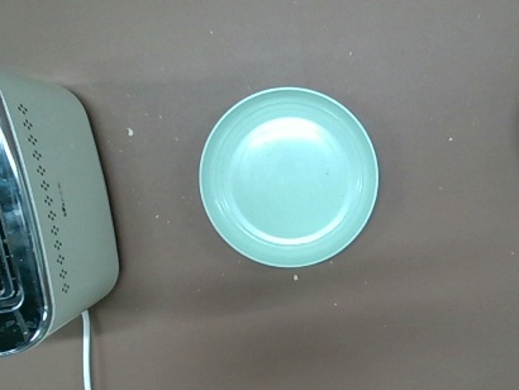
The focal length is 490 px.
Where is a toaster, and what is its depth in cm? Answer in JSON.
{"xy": [22, 128], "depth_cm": 40.4}
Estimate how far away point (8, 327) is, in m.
0.410
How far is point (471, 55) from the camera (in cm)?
54.3
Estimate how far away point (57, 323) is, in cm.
43.5
